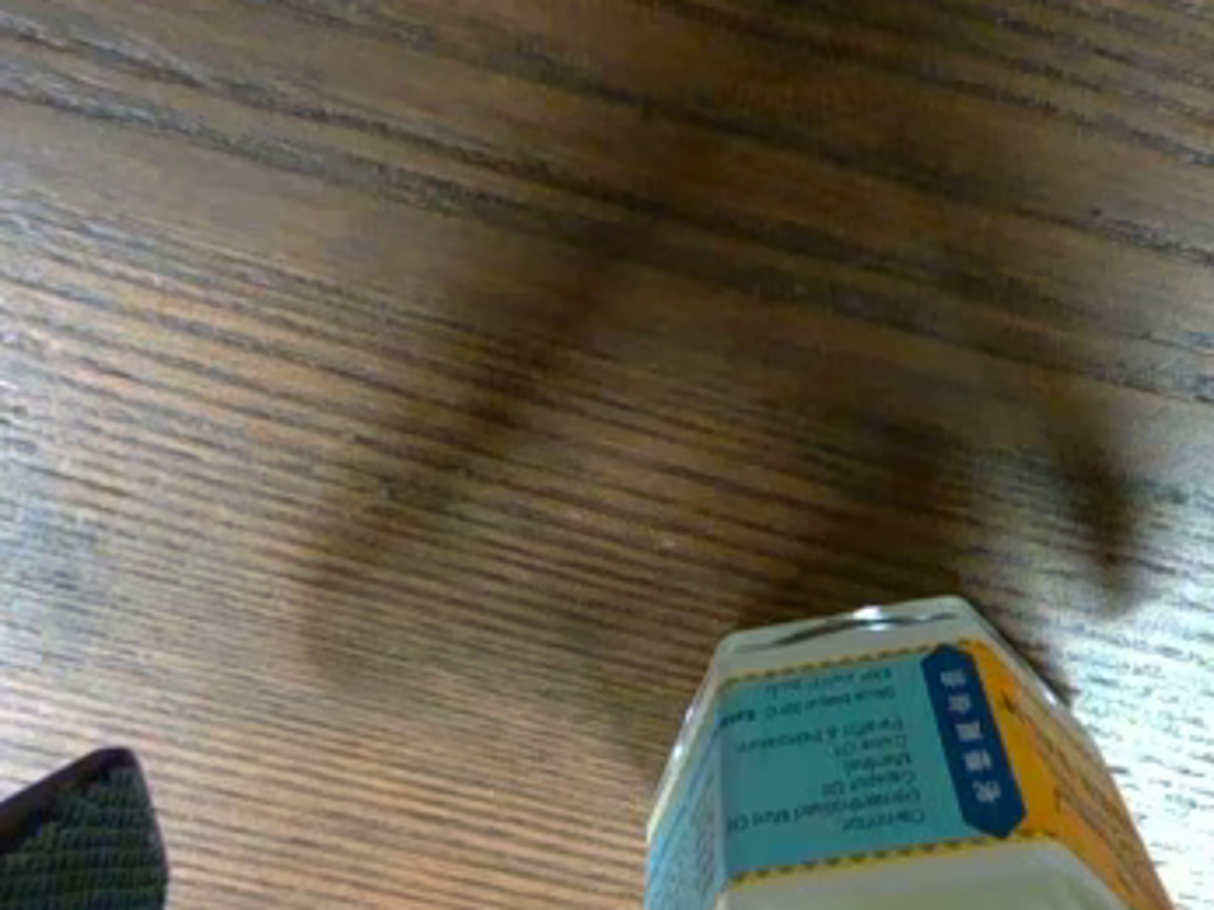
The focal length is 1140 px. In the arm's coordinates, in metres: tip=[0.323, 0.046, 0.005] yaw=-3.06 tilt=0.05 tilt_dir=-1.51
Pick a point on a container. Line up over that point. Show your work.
Container: at (897, 862)
Spot straight below the gripper: (707, 806)
Error right in the picture ≈ 0.013 m
Error up in the picture ≈ 0.010 m (measured parallel to the ground, though from here the point appears below the landing spot)
Picture right, in the arm's axes = (cos(yaw), sin(yaw)) = (cos(-3.06), sin(-3.06)) = (-0.997, -0.082)
Picture up, in the arm's axes = (-sin(yaw), cos(yaw)) = (0.082, -0.997)
Move = error right × picture right + error up × picture up = 0.013 × (-0.997, -0.082) + 0.010 × (0.082, -0.997) = (-0.012, -0.011) m
Goal = tip + move = (0.323, 0.046) + (-0.012, -0.011) = (0.311, 0.035) m
Length of the move = √((-0.012)² + (-0.011)²) = 0.016 m
Lined up before the move (within 0.02 m)? 0.016 < 0.02, so yes
